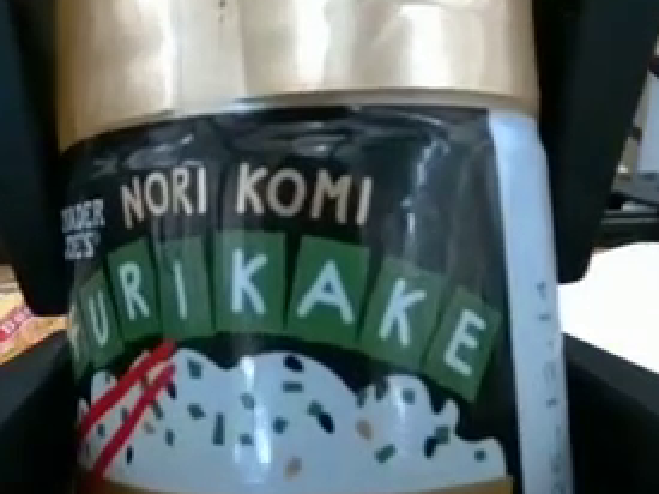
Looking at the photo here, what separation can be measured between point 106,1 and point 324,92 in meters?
0.026

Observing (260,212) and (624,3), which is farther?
(624,3)

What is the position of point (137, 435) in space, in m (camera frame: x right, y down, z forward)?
(-0.019, 0.019, 0.075)

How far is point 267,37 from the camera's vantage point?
0.246 ft

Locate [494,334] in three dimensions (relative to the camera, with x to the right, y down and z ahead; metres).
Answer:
(0.015, 0.008, 0.077)

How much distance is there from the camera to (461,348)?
0.075 metres

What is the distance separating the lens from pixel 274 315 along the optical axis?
7.2 cm

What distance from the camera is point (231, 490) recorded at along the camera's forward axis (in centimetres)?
7.1

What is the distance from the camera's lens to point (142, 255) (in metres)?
0.076

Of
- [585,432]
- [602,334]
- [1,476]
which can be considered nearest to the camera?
[1,476]

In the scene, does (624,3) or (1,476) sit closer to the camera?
(1,476)

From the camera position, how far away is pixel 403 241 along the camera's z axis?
0.074 meters

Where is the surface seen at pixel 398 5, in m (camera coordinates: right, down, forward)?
(0.007, -0.024, 0.077)

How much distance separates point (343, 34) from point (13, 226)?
47 millimetres

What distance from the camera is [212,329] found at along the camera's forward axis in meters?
0.073

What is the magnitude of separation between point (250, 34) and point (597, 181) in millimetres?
50

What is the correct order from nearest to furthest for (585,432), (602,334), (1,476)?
(1,476), (585,432), (602,334)

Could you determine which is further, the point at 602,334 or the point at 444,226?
the point at 602,334

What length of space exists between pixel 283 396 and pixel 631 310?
36.5cm

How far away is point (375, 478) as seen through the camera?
0.072 meters

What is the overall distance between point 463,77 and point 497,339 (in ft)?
0.085

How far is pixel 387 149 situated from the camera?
75 millimetres

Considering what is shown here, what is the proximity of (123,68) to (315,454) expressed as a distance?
43mm
